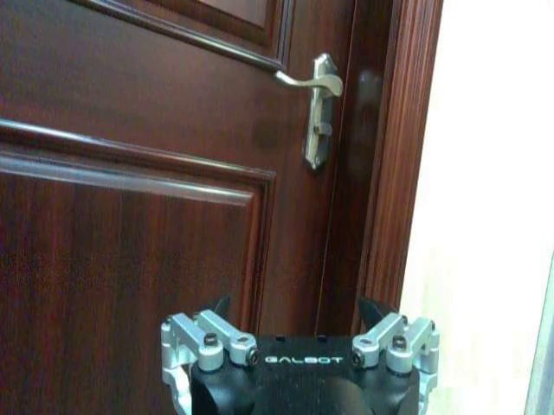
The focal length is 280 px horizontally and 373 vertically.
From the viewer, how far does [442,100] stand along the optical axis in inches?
18.74

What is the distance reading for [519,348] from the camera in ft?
2.095

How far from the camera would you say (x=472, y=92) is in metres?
0.502

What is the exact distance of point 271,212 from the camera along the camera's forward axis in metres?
0.482

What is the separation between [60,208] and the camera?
371 mm

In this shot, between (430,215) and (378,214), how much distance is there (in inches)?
4.93

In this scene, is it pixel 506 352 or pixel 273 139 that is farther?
pixel 506 352

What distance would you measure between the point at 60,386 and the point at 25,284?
0.119 m

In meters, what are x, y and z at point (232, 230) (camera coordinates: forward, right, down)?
(0.461, -0.078, 0.028)

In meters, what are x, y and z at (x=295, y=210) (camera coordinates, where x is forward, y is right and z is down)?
(0.497, 0.027, 0.004)

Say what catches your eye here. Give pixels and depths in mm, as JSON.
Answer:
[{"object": "handle", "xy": [313, 104], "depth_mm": 479}]

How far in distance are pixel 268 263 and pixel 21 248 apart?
0.339 metres

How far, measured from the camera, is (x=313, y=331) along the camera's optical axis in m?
0.536

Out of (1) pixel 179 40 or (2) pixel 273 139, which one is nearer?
(1) pixel 179 40

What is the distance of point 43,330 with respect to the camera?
0.377 m

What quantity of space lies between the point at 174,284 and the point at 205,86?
23.1 cm

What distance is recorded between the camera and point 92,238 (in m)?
0.388

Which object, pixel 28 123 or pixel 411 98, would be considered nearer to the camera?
pixel 28 123
